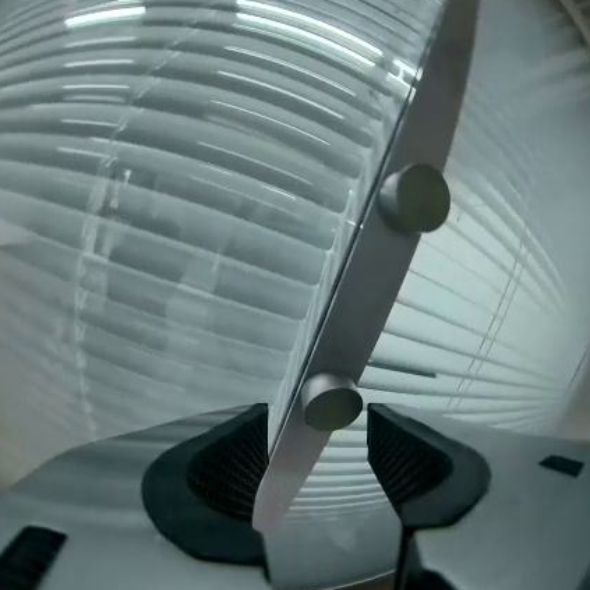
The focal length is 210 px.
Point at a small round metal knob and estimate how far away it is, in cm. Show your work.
Position in the image: (329, 399)
Edges: (303, 406), (360, 395)
Span in the image = √((360 - 303)² + (406 - 395)²) = 58 px
Actual span ≈ 2.7 cm
Distance = focal length × actual span / span in the image = 210 × 2.7 / 58 = 9.8 cm
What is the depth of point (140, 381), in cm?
11.3
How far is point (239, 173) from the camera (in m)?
0.10
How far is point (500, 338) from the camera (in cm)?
20.2
